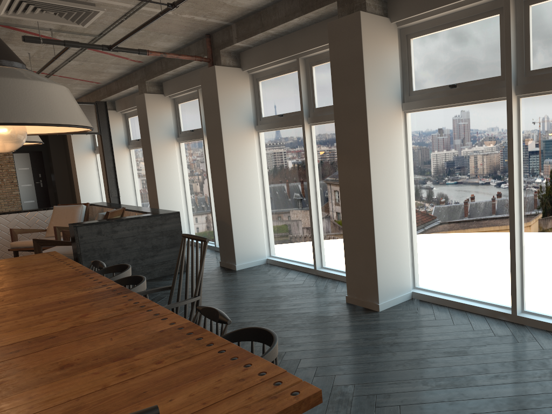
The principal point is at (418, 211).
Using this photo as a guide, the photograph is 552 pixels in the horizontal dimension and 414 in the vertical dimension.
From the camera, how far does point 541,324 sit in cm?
357

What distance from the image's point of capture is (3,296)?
246 centimetres

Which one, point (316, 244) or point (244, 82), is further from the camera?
point (244, 82)

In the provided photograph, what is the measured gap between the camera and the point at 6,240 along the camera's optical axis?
732 centimetres

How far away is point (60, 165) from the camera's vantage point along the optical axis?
13.4 m

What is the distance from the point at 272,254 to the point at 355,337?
3.25 meters

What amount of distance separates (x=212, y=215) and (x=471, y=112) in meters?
5.26

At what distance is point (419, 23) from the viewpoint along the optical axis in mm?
4097

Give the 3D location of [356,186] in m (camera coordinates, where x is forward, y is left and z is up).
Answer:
(4.16, 0.57, 0.23)

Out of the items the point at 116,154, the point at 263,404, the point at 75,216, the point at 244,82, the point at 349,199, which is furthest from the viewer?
the point at 116,154

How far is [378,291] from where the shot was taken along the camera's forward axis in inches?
163

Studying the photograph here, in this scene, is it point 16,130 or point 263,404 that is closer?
point 16,130

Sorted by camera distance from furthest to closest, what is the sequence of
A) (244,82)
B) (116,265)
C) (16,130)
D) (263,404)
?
(244,82), (116,265), (263,404), (16,130)

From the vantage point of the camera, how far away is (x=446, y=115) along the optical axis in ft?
13.2

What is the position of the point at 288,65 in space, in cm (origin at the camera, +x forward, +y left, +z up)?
(554, 161, 180)

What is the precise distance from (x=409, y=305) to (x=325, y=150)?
2153 mm

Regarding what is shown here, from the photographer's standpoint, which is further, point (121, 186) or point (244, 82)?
point (121, 186)

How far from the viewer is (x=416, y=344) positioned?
11.2ft

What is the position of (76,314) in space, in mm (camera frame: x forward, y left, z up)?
(2092, 1591, -481)

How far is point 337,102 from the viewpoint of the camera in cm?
419

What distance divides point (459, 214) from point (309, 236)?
7.98ft

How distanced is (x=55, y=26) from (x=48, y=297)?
172 inches

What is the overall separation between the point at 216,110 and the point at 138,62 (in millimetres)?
2527
